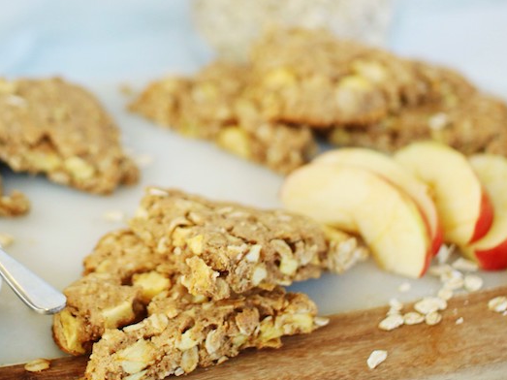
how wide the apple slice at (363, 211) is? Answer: about 29 mm
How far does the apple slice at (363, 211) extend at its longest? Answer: about 74 mm
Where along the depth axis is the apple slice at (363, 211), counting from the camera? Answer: about 665 mm
